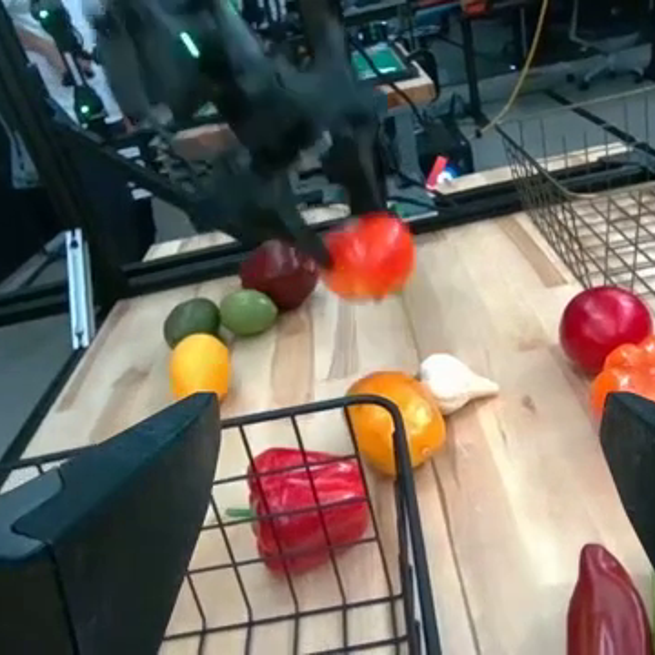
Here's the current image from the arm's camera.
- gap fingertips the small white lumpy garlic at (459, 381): 34.5 centimeters
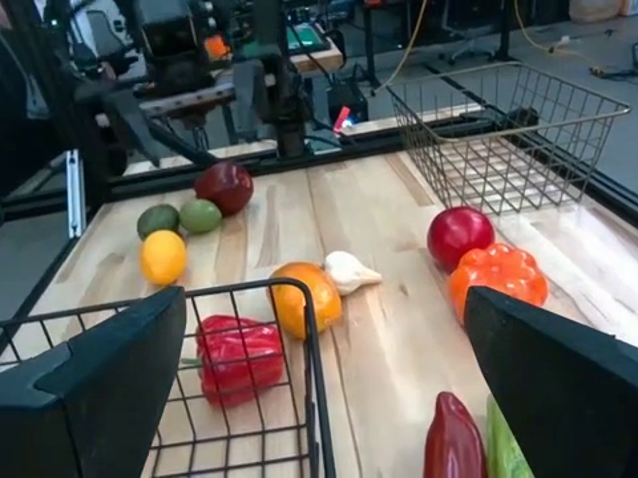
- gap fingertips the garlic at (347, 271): 34.0 centimeters
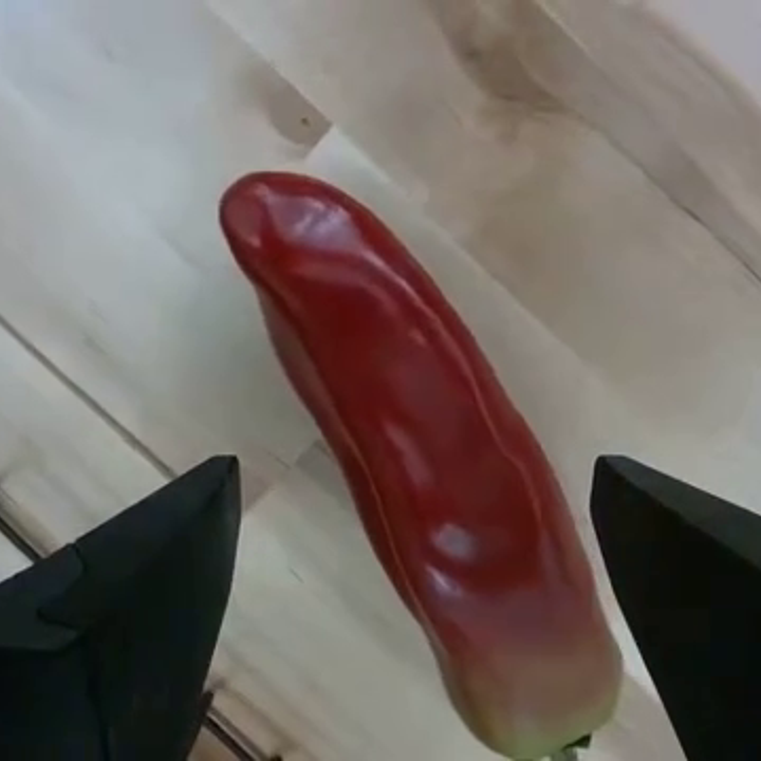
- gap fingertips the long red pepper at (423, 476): 1.3 centimeters
